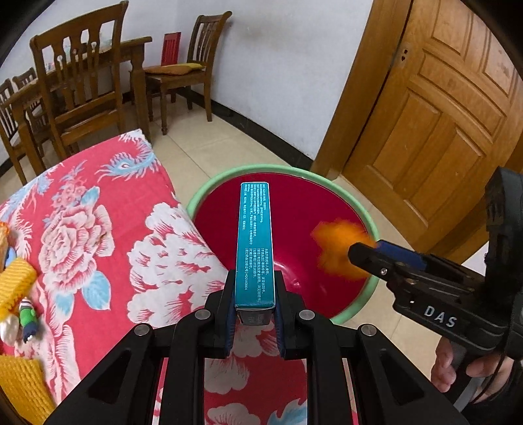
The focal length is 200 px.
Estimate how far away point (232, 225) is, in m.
0.350
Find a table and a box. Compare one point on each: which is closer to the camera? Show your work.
Table: pixel (98, 229), depth ~ 16.4 cm
Box: pixel (255, 242), depth ~ 11.1 cm
Comparison: 11.1 < 16.4
Closer to the camera: box
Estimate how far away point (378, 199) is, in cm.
111.7
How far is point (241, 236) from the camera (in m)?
0.113
